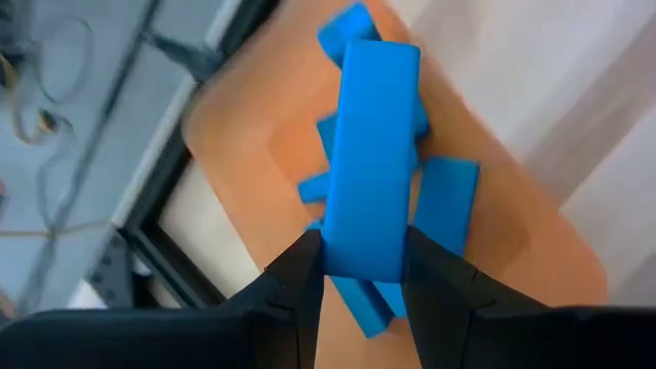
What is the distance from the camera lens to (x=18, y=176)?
1945 mm

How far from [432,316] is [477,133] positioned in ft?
0.48

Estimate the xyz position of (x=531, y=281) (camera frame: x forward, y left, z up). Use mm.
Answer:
(183, -111, -52)

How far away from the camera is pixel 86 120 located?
1704 mm

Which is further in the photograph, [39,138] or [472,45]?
[39,138]

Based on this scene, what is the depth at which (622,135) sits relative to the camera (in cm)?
16.7

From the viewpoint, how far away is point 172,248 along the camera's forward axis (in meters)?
0.28

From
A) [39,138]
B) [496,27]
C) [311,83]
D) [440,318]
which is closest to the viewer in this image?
[440,318]

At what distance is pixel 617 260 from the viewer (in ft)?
0.55

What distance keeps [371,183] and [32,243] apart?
2.51 meters

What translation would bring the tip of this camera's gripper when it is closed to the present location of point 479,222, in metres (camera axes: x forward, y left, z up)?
(0.084, -0.076, -0.001)

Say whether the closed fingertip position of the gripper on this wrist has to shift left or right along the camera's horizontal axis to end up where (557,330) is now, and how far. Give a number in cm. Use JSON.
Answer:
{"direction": "right", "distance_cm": 1.8}

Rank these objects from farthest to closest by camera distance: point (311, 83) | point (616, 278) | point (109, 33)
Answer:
1. point (109, 33)
2. point (311, 83)
3. point (616, 278)

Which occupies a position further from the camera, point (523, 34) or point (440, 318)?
point (523, 34)

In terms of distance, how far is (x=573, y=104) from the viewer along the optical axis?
0.17 m

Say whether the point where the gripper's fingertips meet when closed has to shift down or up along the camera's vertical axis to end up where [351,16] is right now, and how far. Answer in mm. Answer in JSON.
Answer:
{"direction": "up", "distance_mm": 91}

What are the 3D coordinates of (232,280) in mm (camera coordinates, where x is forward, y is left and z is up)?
(262, 78, -73)

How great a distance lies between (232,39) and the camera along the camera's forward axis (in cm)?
24.3

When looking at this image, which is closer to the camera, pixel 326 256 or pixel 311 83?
pixel 326 256

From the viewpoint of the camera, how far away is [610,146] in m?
0.17

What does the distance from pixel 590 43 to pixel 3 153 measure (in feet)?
9.27

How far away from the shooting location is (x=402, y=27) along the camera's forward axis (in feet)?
0.69

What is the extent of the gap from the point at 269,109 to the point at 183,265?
146mm

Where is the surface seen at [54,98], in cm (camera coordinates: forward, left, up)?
(181.3, 152.7, 49.1)

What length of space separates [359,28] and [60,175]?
2.22m

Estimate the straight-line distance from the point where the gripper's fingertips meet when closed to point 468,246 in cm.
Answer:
11.3

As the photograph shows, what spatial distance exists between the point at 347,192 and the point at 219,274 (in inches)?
8.09
